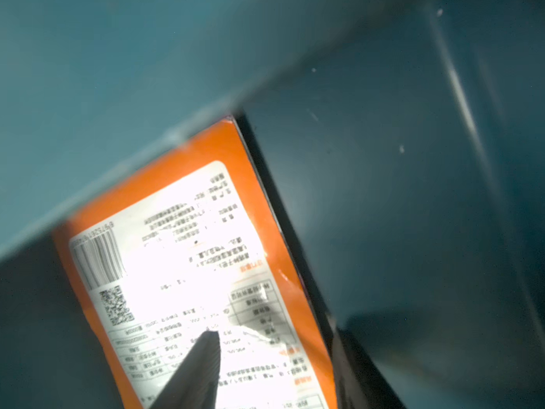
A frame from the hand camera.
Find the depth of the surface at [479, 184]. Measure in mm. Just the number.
76
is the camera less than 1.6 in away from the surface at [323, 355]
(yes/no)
No.
